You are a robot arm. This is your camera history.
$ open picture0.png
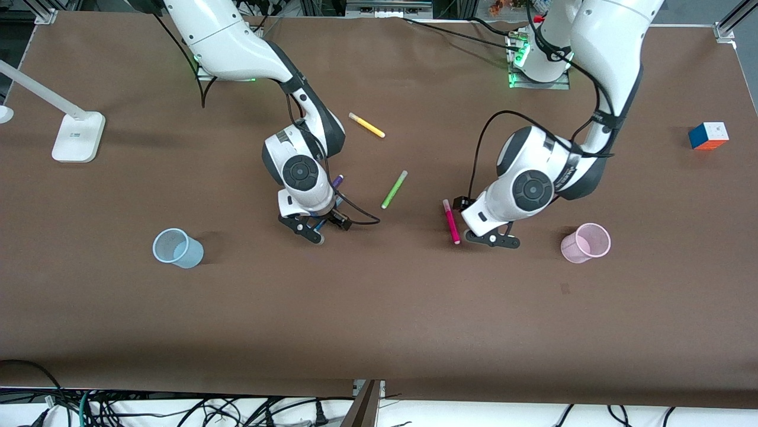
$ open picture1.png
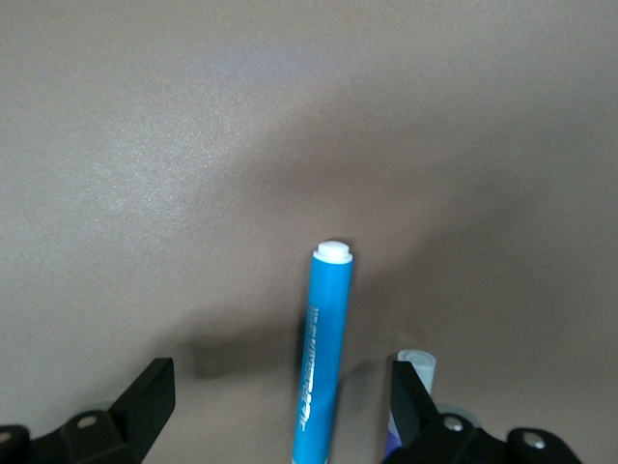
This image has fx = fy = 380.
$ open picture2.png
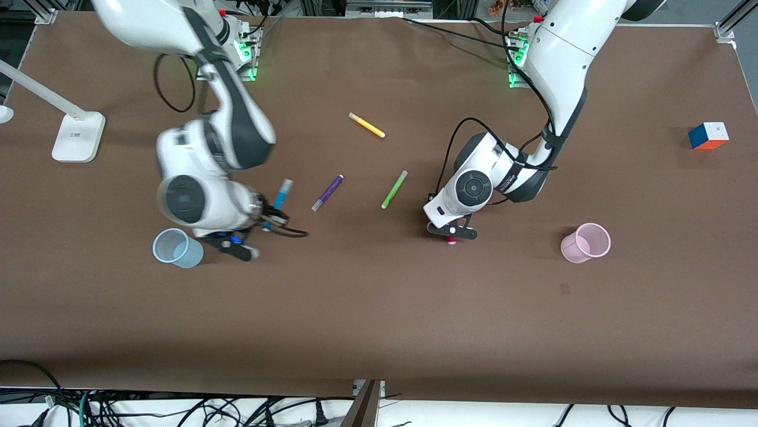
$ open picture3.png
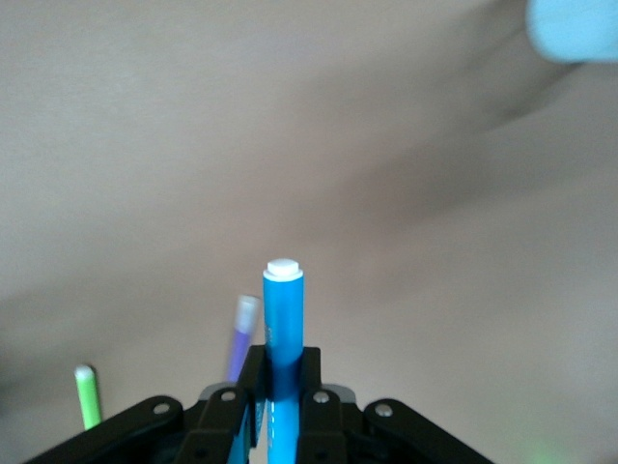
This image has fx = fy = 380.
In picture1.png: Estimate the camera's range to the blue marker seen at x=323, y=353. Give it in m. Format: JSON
{"result_m": 0.151}
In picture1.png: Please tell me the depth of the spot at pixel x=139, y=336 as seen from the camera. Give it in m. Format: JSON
{"result_m": 0.160}
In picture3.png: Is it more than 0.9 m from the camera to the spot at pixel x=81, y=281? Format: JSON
{"result": false}
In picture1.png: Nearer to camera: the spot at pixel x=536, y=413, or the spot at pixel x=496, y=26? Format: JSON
{"result": "spot at pixel x=496, y=26"}
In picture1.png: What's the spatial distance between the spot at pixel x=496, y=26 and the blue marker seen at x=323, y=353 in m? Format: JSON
{"result_m": 0.142}
